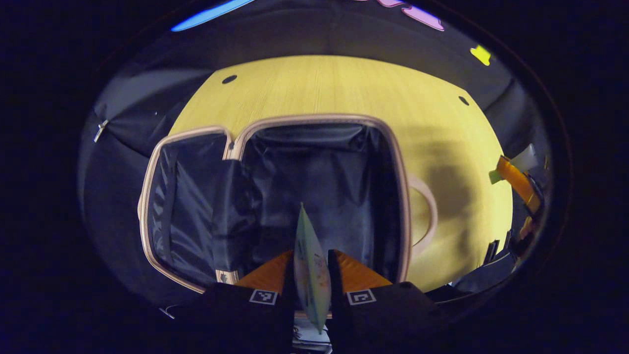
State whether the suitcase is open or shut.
Open
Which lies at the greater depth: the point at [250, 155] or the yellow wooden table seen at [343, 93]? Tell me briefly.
Farther: the yellow wooden table seen at [343, 93]
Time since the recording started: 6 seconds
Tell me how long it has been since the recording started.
It has been 6 seconds since the recording started.
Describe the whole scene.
A wide, rounded view shows a pale yellow wooden table with an open, dark-lined suitcase on it. In the foreground, a gripper with orange fingers and black-and-white square markers holds a thin, pale green item over the suitcase. The surroundings are mostly dark, with a few bright coloured patches near the top.
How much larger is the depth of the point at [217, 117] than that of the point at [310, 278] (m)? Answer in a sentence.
The point at [217, 117] sits 0.226 m further back.
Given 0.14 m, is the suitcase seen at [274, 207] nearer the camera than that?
No.
